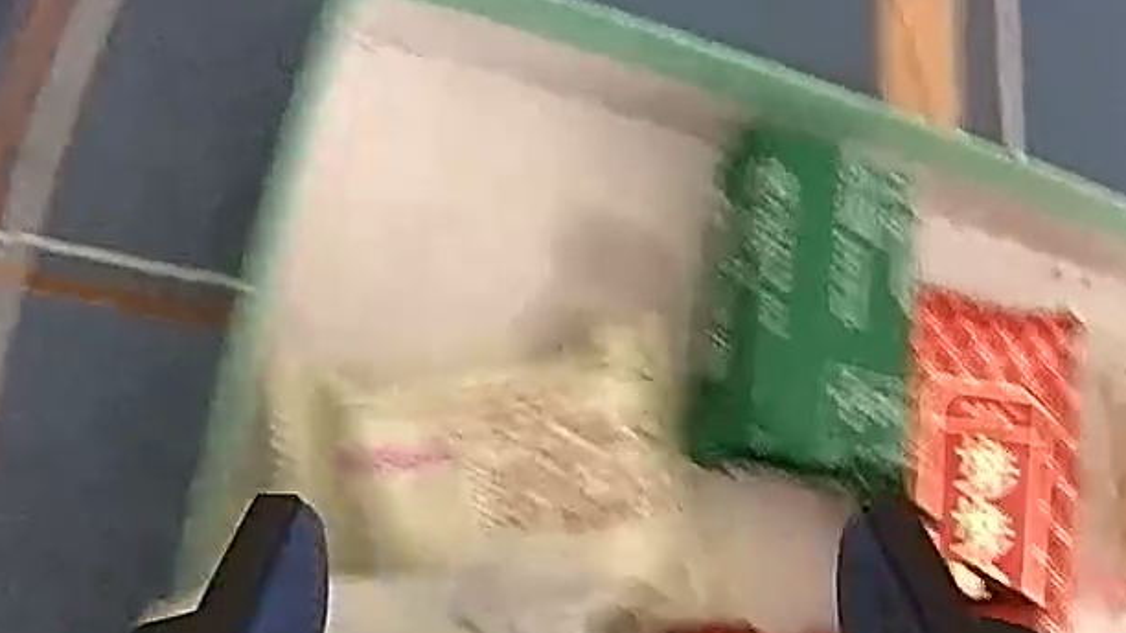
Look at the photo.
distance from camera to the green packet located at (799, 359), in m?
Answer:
0.22 meters
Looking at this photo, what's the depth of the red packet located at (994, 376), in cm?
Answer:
25 centimeters
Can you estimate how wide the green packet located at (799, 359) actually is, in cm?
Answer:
4 centimeters
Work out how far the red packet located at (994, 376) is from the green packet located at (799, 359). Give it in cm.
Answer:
6 centimeters
